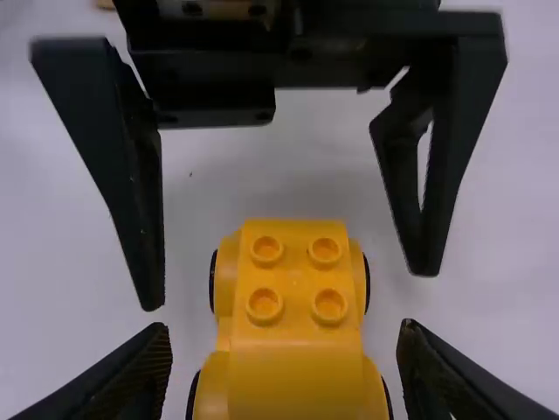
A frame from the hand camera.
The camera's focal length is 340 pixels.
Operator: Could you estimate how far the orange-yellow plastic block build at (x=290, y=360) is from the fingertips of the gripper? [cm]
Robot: 2.1 cm.
